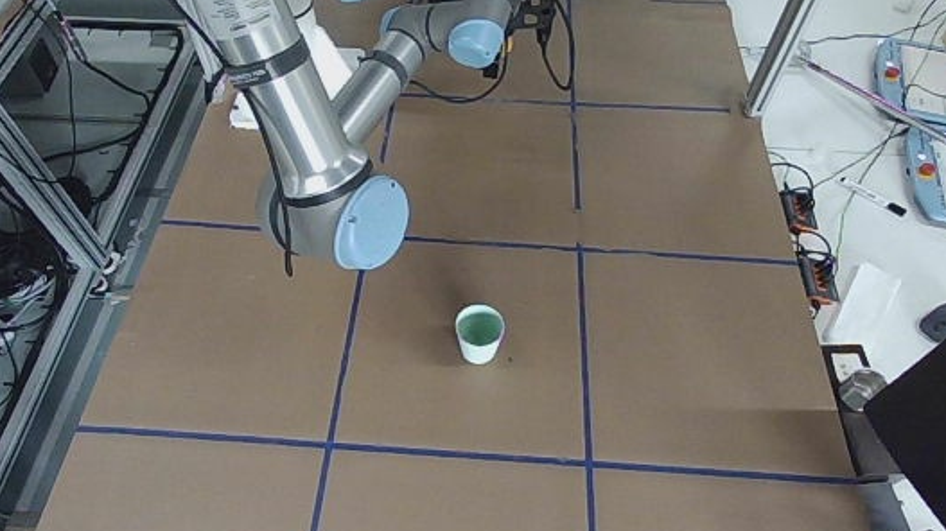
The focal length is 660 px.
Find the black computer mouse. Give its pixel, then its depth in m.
(945, 318), 1.223 m
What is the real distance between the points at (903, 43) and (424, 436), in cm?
162.7
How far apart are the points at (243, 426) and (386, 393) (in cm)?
22.8
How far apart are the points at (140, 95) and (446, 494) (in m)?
2.159
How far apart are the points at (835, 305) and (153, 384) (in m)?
1.245
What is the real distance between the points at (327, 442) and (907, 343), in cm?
107.1
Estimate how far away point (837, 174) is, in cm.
147.4
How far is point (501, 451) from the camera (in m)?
1.015
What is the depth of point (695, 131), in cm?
141.8
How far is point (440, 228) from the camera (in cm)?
126.4
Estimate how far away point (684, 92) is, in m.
1.496
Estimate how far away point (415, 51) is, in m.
1.038
